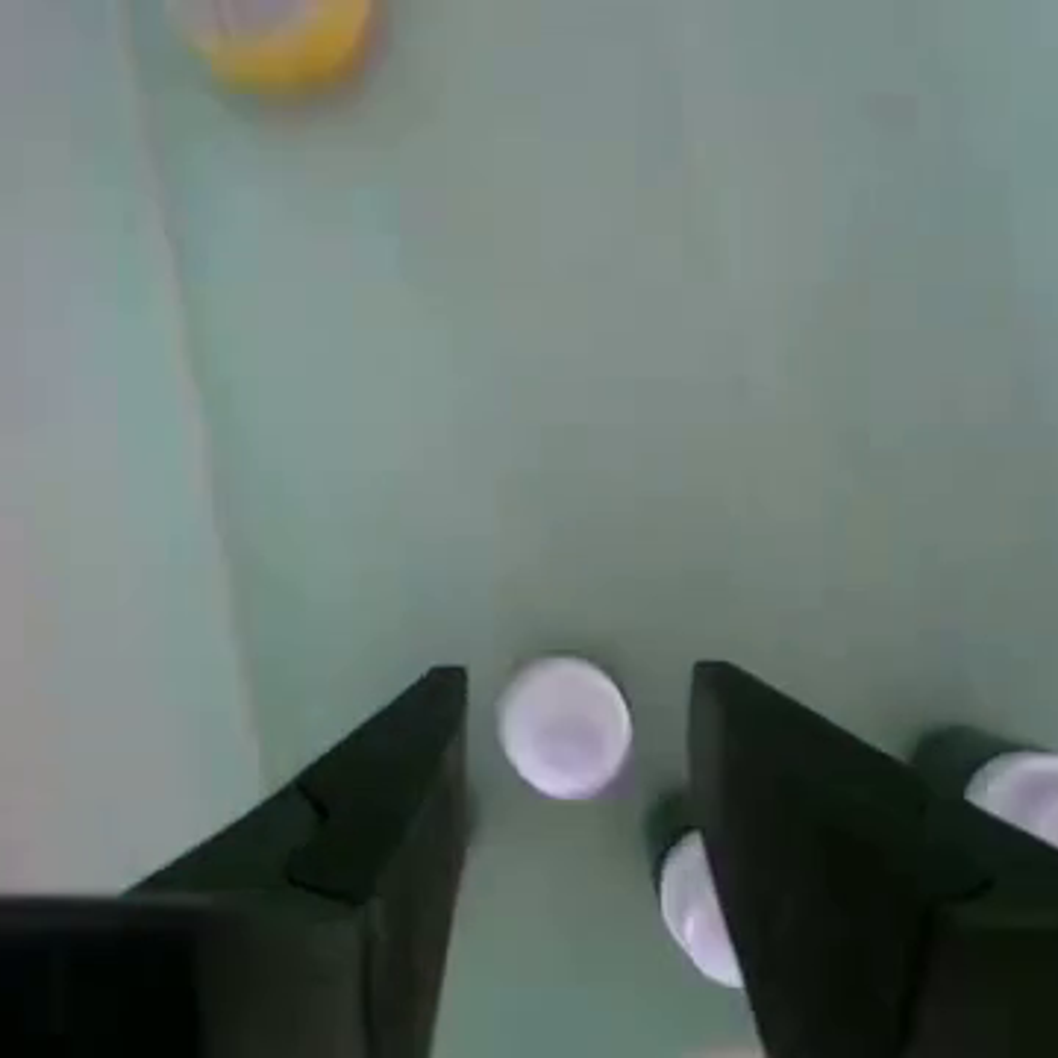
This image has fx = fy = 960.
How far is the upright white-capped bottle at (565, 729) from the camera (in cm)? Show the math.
True span ≈ 2.1 cm
Opposite edges: (565, 656), (565, 797)
Span in the image = 797 - 656 = 141 px
Distance from the camera = focal length * true span / span in the image = 960 * 2.1 / 141 = 14.3 cm
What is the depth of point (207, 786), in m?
0.168
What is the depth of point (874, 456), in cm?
16.2
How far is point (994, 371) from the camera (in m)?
0.161
